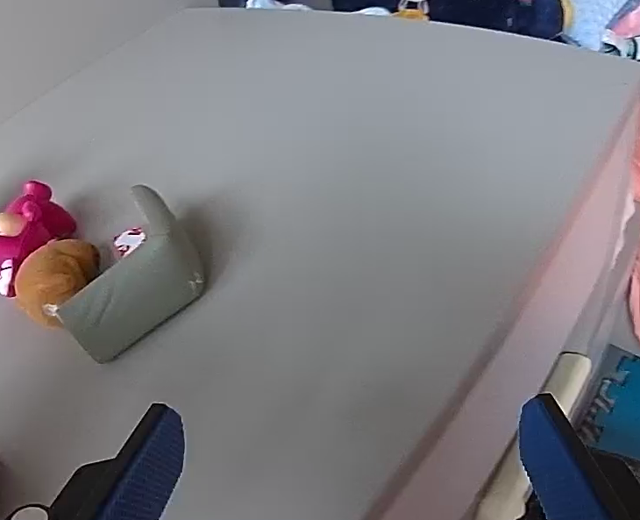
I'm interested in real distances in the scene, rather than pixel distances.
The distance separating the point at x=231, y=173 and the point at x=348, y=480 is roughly 0.18 m.
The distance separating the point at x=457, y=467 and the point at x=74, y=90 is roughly 0.45 m.
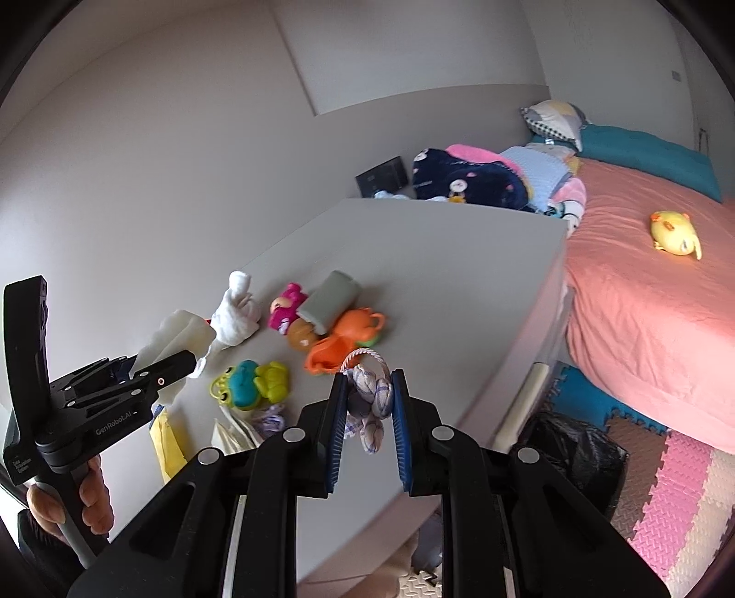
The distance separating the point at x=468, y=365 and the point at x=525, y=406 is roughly 0.35 m.
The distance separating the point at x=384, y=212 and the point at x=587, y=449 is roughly 0.74 m.
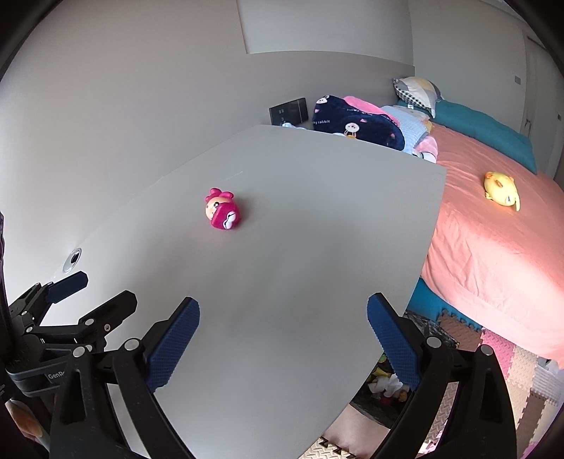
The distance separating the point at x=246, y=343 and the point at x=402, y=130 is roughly 0.92 m.
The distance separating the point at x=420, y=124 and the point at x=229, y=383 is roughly 1.21 m.
